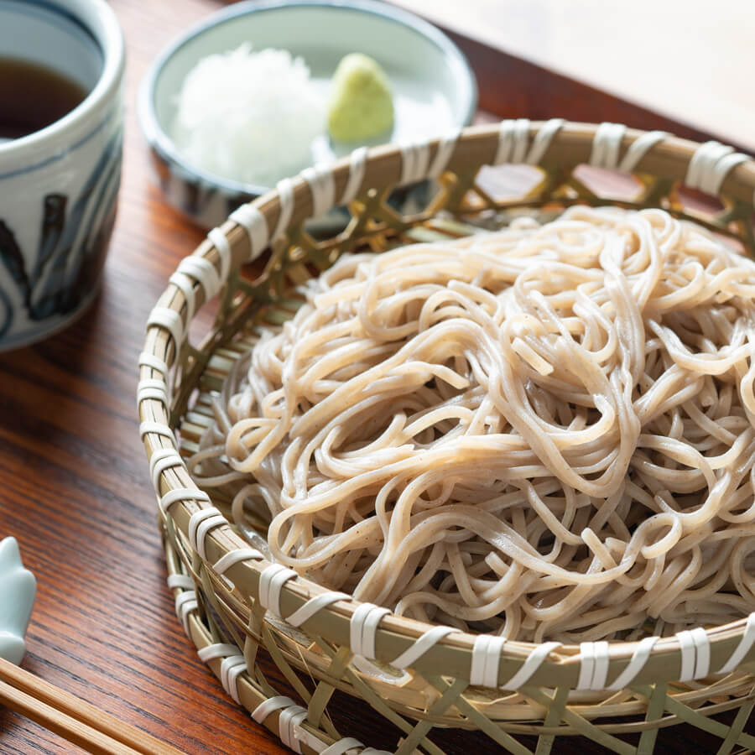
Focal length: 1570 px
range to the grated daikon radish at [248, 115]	46.3 centimeters
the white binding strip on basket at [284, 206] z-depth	38.2 centimeters
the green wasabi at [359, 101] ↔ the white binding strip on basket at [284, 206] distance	8.9 centimeters
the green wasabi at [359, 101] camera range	46.0 centimeters
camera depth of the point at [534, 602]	33.4 centimeters
